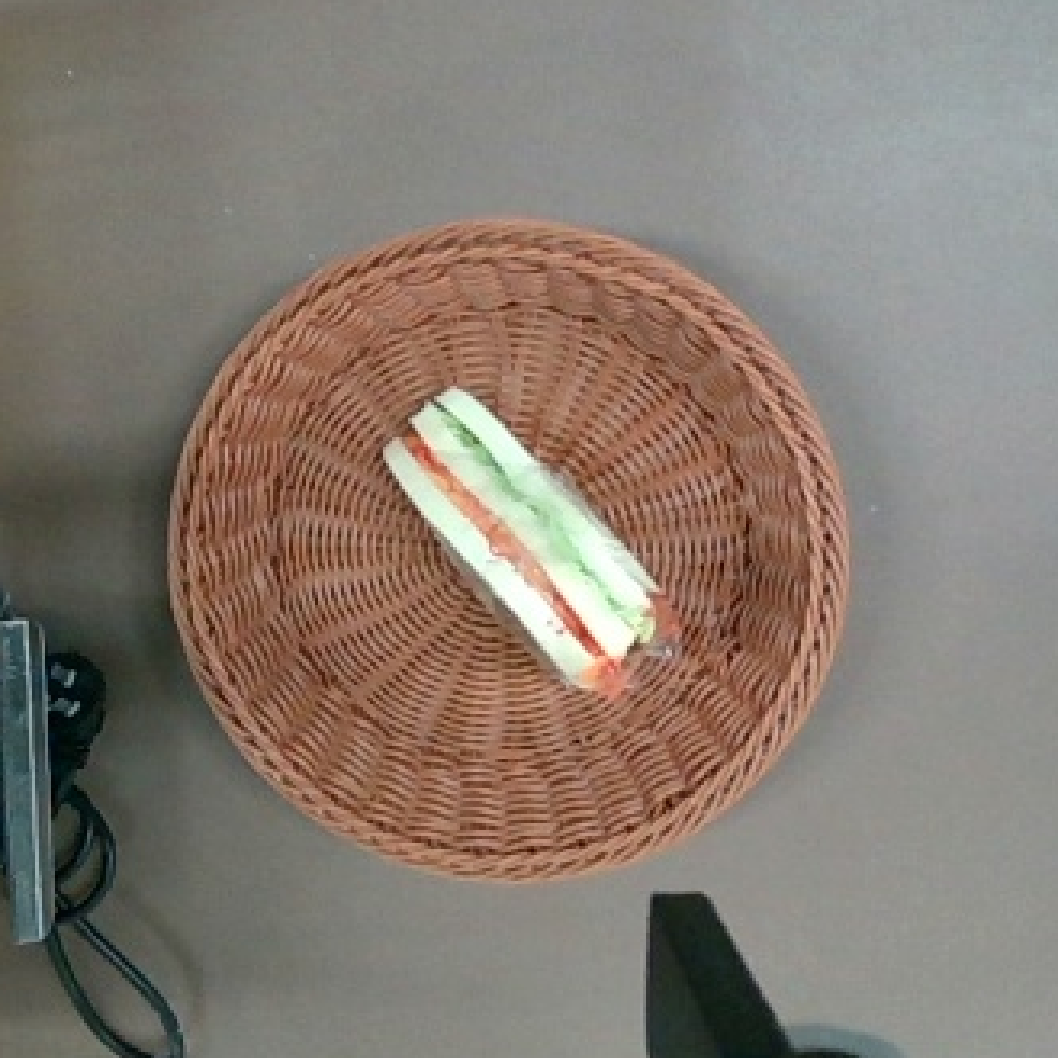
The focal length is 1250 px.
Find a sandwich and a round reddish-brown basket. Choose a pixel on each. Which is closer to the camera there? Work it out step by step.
Sandwich: at (506, 516), depth ≈ 50.1 cm
Round reddish-brown basket: at (371, 686), depth ≈ 59.5 cm
Comparison: 50.1 < 59.5
Answer: sandwich
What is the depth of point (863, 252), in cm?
55.1
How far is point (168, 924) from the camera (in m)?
0.64
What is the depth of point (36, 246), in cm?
58.1
